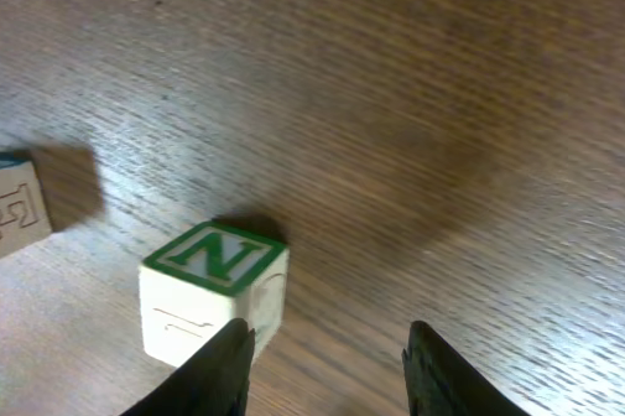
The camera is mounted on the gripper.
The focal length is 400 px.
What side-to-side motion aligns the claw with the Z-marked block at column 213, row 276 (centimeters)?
2.9 centimeters to the left.
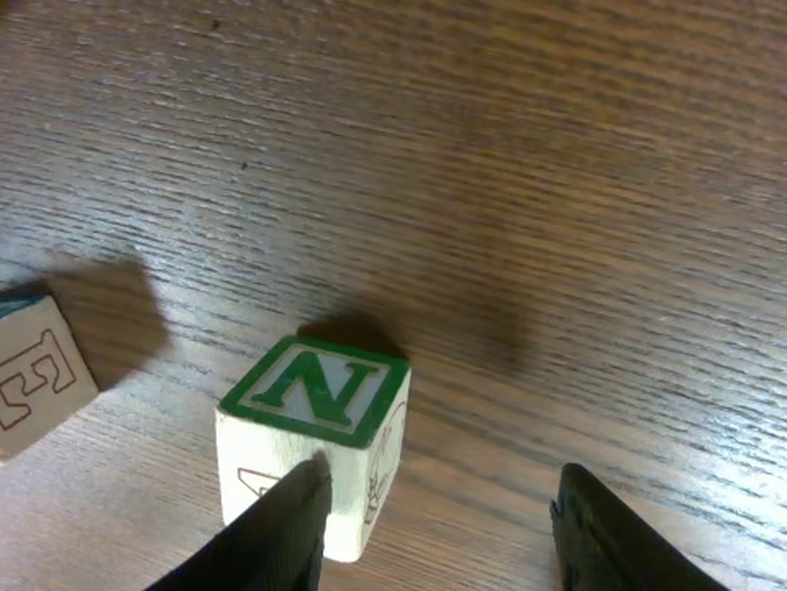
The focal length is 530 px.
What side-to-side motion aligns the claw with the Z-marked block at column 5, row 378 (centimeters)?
9.9 centimeters to the left.
